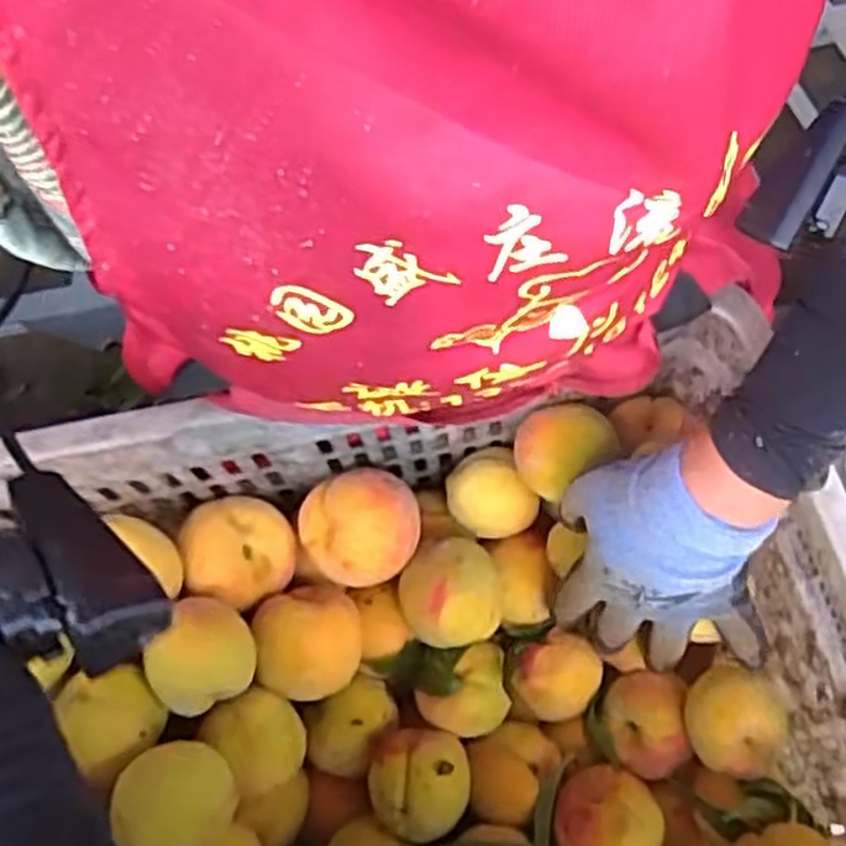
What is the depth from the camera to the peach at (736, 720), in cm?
52.4
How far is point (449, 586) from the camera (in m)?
0.508
